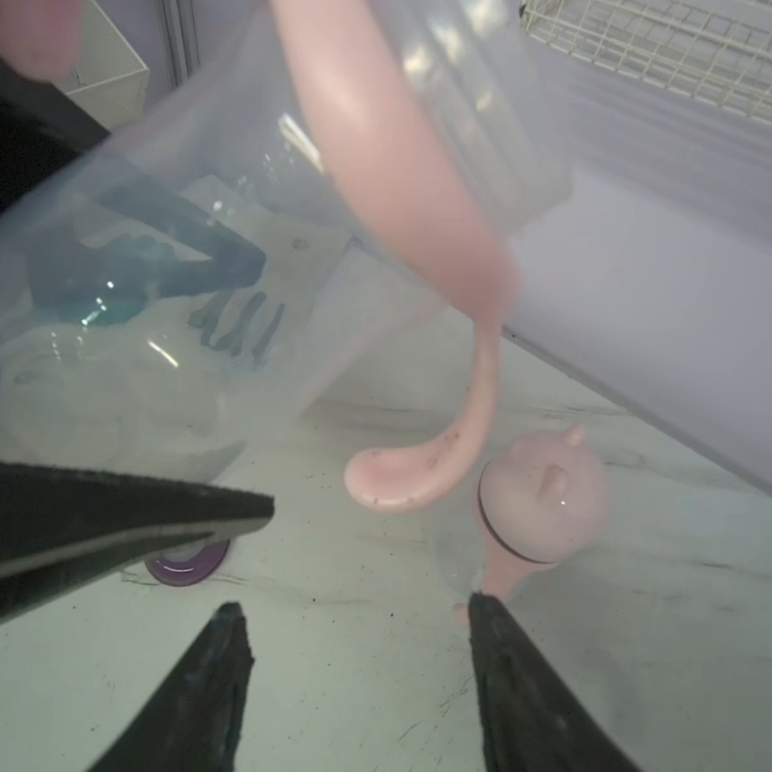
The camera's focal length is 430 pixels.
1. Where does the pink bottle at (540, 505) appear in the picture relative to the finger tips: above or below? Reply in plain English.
In the picture, the pink bottle at (540, 505) is above the finger tips.
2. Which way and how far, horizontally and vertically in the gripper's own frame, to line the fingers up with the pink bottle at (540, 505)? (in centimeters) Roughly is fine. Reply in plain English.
Aligning the claw with the pink bottle at (540, 505) in the tool frame takes 10 centimeters to the right and 7 centimeters down.
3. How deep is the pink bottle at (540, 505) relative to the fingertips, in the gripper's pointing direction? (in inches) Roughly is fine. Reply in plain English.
The axial distance from the jaws to the pink bottle at (540, 505) is 5 inches.
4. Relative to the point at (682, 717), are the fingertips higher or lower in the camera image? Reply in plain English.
The fingertips are higher in the camera image.
